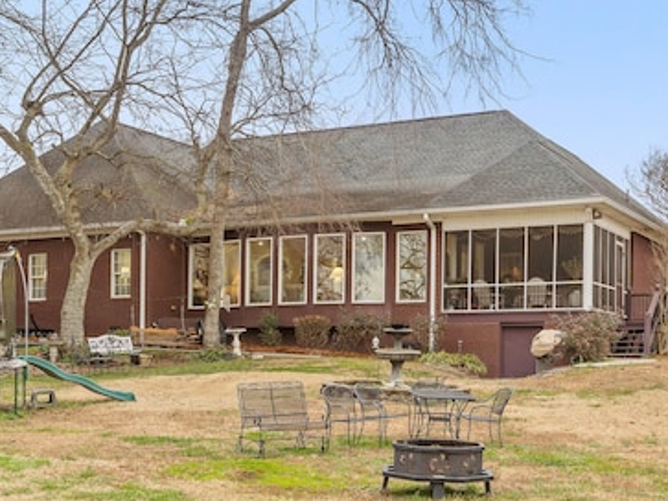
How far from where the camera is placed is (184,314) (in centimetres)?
3396

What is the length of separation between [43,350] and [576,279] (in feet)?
44.4

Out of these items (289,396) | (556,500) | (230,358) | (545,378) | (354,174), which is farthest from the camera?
(354,174)

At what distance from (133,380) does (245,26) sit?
9.45 m

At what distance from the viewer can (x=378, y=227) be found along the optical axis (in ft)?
104

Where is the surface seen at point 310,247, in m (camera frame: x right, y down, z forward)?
(-0.66, -0.08, 32.42)

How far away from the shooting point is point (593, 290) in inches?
1139

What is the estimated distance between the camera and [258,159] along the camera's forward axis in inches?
1133

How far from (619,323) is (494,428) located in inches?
515

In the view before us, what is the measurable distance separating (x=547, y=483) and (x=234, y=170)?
59.6 feet

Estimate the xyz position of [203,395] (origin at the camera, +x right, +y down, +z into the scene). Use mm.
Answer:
(-2424, 2682, 21766)

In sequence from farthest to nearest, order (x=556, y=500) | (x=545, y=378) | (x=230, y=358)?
(x=230, y=358)
(x=545, y=378)
(x=556, y=500)

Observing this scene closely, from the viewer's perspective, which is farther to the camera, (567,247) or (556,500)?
(567,247)

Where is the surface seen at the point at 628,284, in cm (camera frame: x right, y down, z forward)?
(801, 92, 3283)

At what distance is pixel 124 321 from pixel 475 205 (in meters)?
11.1

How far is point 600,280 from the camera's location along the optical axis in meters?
29.7

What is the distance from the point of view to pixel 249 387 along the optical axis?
14.2 metres

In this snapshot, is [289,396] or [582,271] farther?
[582,271]

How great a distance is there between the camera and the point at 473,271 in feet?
101

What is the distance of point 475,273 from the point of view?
3069 centimetres

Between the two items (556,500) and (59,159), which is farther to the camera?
(59,159)

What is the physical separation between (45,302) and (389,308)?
36.9 ft

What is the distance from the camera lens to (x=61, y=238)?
115ft
